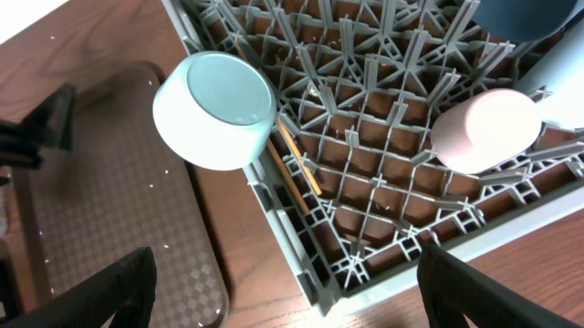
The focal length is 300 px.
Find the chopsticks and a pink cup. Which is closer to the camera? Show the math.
Chopsticks: pixel (307, 171), depth: about 36.0 cm
Pink cup: pixel (483, 128), depth: about 24.6 cm
Depths: 24.6 < 36.0
Answer: pink cup
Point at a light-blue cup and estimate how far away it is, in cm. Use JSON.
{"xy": [214, 108], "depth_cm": 24.9}
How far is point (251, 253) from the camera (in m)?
0.390
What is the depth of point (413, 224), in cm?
34.6
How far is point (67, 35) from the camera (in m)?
0.509
